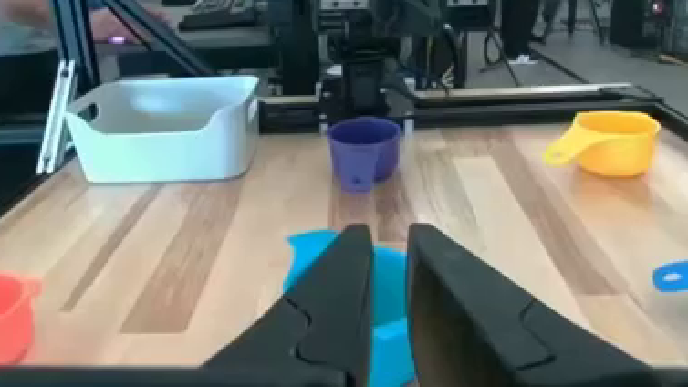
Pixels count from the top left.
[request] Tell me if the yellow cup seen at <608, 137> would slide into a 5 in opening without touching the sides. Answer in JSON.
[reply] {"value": true}
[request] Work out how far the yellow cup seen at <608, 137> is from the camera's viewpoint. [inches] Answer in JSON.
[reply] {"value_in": 22.6}
